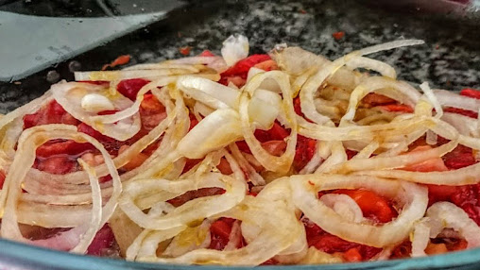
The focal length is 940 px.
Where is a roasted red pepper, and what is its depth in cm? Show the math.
Pixel: (338, 244)
Endpoints: (306, 233), (373, 256)
Apparent size = √((373 − 306)² + (256 − 233)²) = 71 px
Real size ≈ 2.3 cm
Depth = focal length × real size ÷ apparent size = 940 × 2.3 ÷ 71 = 30.5 cm
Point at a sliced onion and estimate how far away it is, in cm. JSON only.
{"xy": [446, 176], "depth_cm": 31.7}
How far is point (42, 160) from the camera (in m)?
0.34
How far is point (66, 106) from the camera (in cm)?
36.3
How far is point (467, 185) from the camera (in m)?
0.32
